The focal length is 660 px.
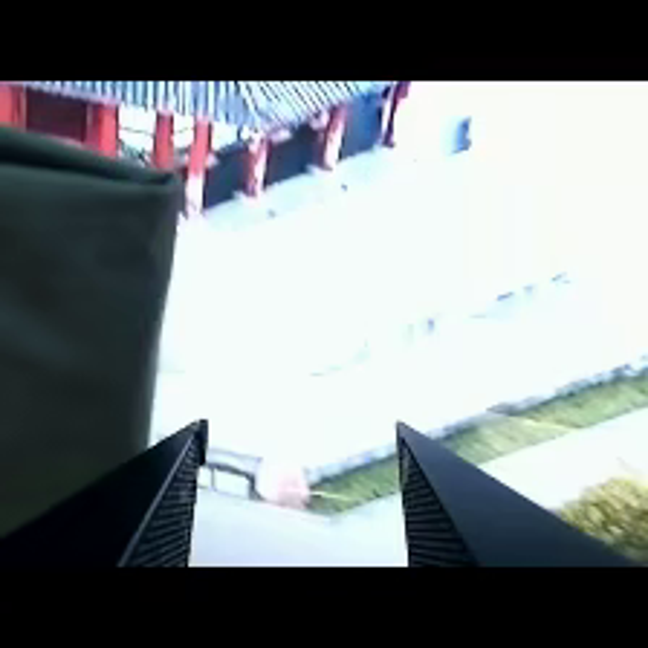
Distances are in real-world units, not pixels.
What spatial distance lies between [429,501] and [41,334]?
17.7 centimetres

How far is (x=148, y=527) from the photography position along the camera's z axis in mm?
122

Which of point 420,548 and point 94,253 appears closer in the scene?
point 420,548

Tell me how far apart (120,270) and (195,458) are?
0.120 meters

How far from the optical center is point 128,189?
0.239 m

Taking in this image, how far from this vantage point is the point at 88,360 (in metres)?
0.261

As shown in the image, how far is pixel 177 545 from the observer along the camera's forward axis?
0.470 ft

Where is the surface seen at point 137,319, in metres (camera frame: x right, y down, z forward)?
(-0.056, -0.016, 0.258)

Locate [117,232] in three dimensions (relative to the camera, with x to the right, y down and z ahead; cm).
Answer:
(-6.1, -4.7, 24.5)

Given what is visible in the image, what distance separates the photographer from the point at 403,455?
152 mm

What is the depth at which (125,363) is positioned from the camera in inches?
10.36

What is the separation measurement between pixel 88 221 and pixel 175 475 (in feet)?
0.459

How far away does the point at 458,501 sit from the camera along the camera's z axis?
4.72 inches

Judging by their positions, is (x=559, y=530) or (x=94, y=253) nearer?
(x=559, y=530)

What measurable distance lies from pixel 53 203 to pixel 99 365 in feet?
0.209

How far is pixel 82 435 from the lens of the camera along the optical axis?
27.1 cm

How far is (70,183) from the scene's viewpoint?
0.240 metres

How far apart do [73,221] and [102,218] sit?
0.011 m

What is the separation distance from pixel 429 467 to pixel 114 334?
158mm

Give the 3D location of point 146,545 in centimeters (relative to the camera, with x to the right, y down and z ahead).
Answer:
(-2.5, 3.4, 12.1)
